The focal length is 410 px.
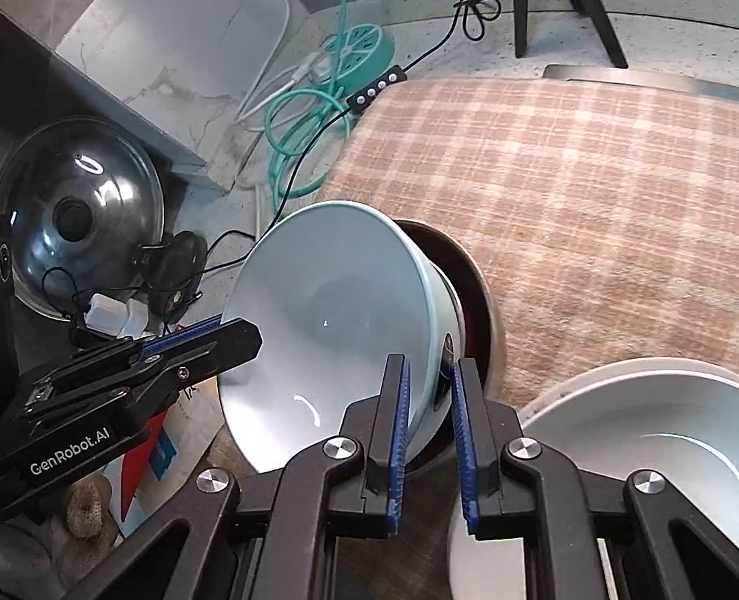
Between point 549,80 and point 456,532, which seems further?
point 549,80

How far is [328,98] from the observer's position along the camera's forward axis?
413 millimetres

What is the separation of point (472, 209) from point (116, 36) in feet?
1.522

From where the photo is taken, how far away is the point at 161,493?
0.385 metres

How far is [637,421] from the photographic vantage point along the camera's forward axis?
0.162m

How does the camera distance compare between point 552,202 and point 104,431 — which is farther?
point 552,202

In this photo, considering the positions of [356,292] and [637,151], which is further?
[637,151]

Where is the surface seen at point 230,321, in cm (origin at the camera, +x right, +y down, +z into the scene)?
(-6.0, 1.0, 17.0)

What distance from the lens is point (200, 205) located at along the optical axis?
57.8 centimetres

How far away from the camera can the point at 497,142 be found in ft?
0.947

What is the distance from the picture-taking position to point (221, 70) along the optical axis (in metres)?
0.476

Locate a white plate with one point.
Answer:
(718, 375)

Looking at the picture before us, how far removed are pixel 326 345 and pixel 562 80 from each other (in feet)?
0.937

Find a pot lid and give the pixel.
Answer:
[83,223]

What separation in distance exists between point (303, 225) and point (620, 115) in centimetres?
24.4

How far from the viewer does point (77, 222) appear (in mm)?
473

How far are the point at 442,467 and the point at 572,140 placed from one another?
24.3cm

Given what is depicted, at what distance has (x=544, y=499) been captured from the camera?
0.206 ft

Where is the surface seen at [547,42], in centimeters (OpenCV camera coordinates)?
(17.5, -26.2, 32.9)

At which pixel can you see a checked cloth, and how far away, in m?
(655,190), 0.210 m
